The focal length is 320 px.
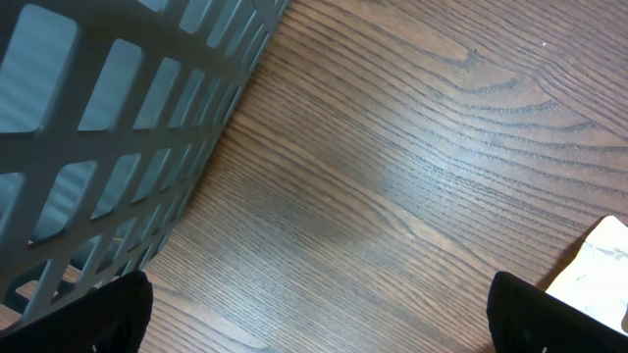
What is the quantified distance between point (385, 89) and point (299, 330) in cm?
20.8

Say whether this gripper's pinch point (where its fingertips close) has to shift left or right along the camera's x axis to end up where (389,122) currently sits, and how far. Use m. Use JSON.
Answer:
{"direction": "right", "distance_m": 0.056}

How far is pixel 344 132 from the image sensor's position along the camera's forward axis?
9.58 inches

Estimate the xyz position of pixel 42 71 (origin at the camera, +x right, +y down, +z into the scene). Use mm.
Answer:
(-220, -86, 254)

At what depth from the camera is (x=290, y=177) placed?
0.25 metres

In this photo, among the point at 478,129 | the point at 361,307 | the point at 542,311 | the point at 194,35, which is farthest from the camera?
the point at 361,307

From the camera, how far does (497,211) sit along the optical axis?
0.24 meters

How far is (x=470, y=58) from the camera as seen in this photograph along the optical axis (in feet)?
0.75

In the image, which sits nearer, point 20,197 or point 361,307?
point 20,197

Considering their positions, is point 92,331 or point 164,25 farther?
point 164,25

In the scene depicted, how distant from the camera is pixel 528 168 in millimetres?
234

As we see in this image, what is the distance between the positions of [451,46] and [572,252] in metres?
0.18

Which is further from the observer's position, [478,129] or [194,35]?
[478,129]

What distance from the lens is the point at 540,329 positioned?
0.222 ft

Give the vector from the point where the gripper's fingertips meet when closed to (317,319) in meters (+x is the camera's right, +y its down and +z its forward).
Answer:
(0.002, 0.085, 0.170)

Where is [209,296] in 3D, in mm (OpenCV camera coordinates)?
(-92, 103, 273)

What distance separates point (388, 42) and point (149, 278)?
0.28 metres

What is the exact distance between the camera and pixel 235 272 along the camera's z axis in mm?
268

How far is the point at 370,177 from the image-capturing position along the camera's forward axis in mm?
246

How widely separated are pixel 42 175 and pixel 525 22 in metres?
0.28

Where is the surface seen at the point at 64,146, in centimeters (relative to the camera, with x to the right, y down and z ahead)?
(-6.5, -0.8, 8.1)

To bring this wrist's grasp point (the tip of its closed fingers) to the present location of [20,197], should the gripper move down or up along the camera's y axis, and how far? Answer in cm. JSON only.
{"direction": "up", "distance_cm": 2.9}

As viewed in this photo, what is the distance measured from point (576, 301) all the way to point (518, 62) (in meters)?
0.18

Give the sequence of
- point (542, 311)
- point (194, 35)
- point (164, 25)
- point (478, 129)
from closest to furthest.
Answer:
point (542, 311) < point (164, 25) < point (194, 35) < point (478, 129)

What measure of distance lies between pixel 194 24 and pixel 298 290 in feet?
0.70

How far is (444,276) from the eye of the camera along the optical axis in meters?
0.25

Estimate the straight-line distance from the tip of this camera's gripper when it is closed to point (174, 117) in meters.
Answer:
0.10
